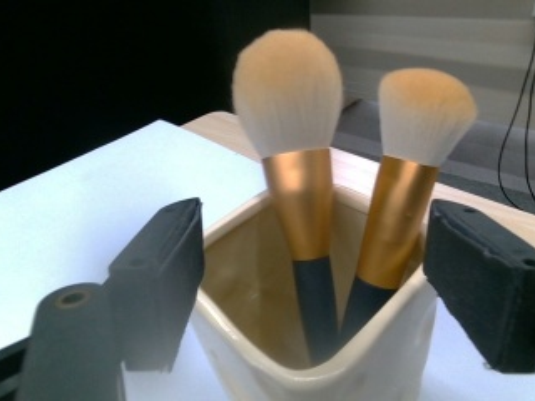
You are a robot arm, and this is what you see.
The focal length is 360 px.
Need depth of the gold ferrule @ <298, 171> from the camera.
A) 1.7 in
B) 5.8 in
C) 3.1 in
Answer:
B
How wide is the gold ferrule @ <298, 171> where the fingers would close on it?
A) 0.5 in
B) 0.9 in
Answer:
B
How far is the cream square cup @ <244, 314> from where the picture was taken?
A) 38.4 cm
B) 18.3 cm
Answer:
B
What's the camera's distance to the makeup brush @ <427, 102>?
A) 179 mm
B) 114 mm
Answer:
B
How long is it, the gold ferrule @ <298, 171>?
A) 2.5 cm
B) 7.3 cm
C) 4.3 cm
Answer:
C
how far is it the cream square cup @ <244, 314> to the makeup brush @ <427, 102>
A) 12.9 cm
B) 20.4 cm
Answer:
A
